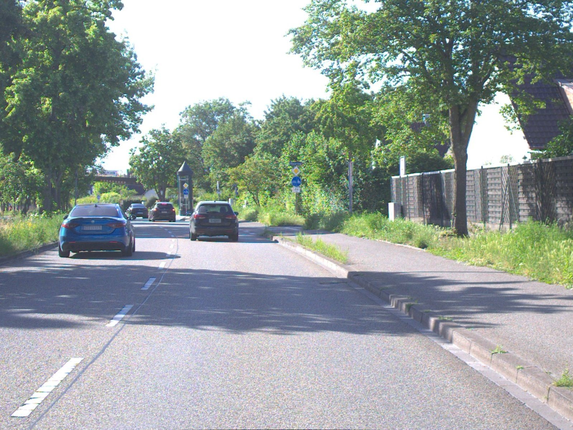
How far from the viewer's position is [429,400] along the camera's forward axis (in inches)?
368

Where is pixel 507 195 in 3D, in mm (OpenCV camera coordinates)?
(6824, -590, 37989)

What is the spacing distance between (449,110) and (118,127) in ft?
111

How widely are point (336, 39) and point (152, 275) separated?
37.4 feet

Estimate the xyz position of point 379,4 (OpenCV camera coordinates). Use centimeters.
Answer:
(262, -591, 3467)

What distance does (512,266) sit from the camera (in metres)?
21.9

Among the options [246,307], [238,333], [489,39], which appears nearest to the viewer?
[238,333]

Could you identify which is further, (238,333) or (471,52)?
(471,52)

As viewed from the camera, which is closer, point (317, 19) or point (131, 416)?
point (131, 416)

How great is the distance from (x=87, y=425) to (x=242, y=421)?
1.07m

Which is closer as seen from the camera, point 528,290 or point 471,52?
point 528,290

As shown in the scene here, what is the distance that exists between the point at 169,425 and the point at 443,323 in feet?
20.7

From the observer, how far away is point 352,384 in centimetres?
1018

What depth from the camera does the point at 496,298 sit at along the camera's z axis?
16.7 meters

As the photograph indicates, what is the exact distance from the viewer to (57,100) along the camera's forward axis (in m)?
62.4

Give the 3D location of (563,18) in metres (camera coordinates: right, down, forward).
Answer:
(6.45, -4.56, 28.64)

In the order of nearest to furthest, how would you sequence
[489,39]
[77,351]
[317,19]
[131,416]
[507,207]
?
[131,416] < [77,351] < [489,39] < [317,19] < [507,207]

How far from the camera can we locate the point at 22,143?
6413 centimetres

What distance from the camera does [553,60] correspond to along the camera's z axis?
29.8 m

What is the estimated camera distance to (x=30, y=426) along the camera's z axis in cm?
824

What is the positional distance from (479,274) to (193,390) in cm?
1219

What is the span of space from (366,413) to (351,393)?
2.98 ft

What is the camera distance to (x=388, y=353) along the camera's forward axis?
1232 cm
